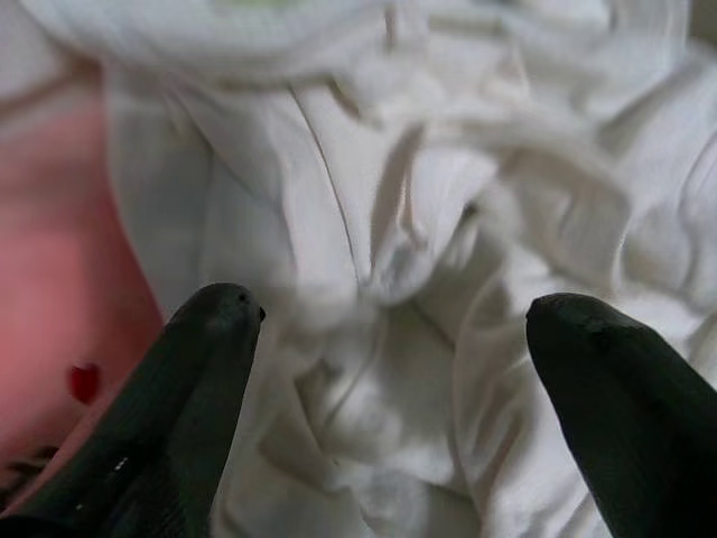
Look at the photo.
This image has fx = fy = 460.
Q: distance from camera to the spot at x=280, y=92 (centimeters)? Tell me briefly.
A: From the viewpoint of this photo, the spot at x=280, y=92 is 11.5 cm away.
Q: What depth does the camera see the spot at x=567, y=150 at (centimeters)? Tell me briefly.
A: In camera coordinates, the spot at x=567, y=150 has a depth of 12.8 cm.
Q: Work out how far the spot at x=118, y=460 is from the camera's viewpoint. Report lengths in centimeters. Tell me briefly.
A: The camera sees the spot at x=118, y=460 at a depth of 5.4 cm.
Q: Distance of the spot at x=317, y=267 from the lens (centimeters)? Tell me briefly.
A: Seen from the camera, the spot at x=317, y=267 lies at a depth of 12.0 cm.
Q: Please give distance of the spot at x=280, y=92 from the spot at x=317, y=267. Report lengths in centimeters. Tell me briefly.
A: The Euclidean distance from the spot at x=280, y=92 to the spot at x=317, y=267 measures 4.6 cm.
